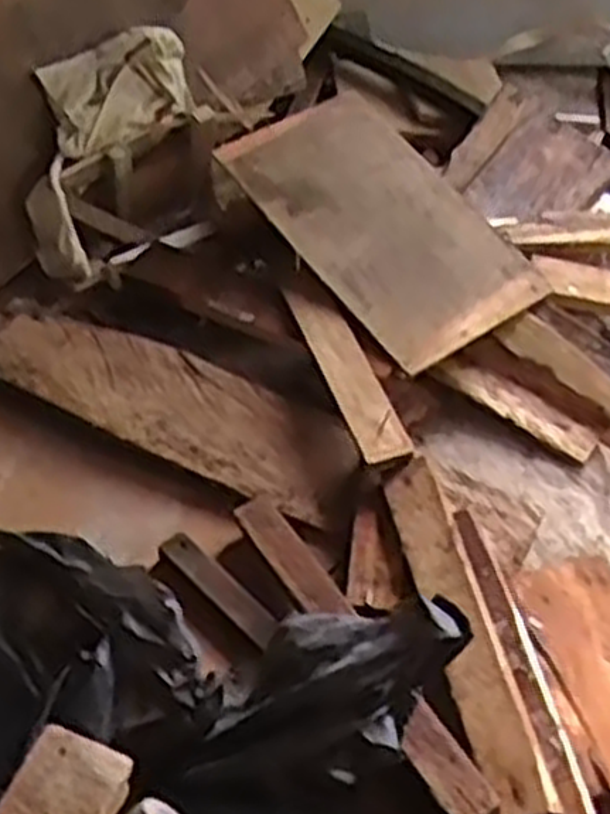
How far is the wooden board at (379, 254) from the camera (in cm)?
110.0
